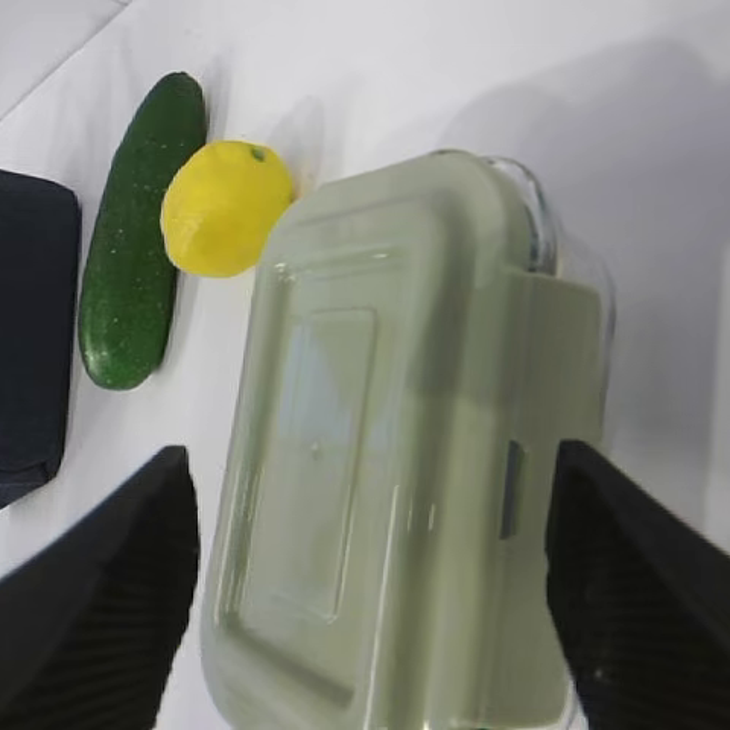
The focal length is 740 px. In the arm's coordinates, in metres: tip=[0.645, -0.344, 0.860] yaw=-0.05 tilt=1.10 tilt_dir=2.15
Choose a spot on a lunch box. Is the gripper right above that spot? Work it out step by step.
Lunch box: pixel (400, 458)
Spot straight below the gripper: (463, 508)
Error right in the image ≈ -0.013 m
Error up in the image ≈ 0.010 m
Image right, in the arm's axes = (cos(yaw), sin(yaw)) = (cos(-0.05), sin(-0.05)) = (0.999, -0.050)
Image up, in the arm's axes = (-sin(yaw), cos(yaw)) = (0.050, 0.999)
Move = error right × image right + error up × image up = -0.013 × (0.999, -0.050) + 0.010 × (0.050, 0.999) = (-0.012, 0.011) m
Target = tip + move = (0.645, -0.344) + (-0.012, 0.011) = (0.633, -0.333) m
Distance to move = √((-0.012)² + 0.011²) = 0.016 m
Lined up (within 0.02 m)? 0.016 < 0.02, so yes
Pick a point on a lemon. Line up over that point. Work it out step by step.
Lemon: pixel (224, 206)
Spot straight below the gripper: (463, 508)
Error right in the image ≈ -0.132 m
Error up in the image ≈ 0.135 m
Image right, in the arm's axes = (cos(yaw), sin(yaw)) = (cos(-0.05), sin(-0.05)) = (0.999, -0.050)
Image up, in the arm's axes = (-sin(yaw), cos(yaw)) = (0.050, 0.999)
Move = error right × image right + error up × image up = -0.132 × (0.999, -0.050) + 0.135 × (0.050, 0.999) = (-0.125, 0.141) m
Target = tip + move = (0.645, -0.344) + (-0.125, 0.141) = (0.520, -0.203) m
Distance to move = √((-0.125)² + 0.141²) = 0.188 m
Lined up before moving (within 0.02 m)? 0.188 ≥ 0.02, so no
